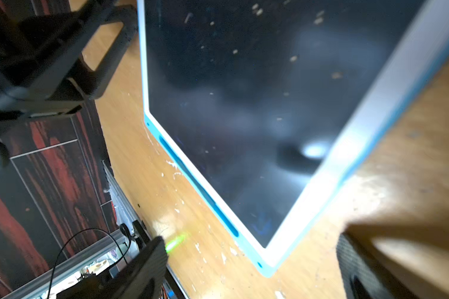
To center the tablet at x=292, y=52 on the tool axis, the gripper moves 1.8 cm to the right and 7.9 cm up.
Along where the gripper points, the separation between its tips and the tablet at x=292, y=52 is 2.2 cm.
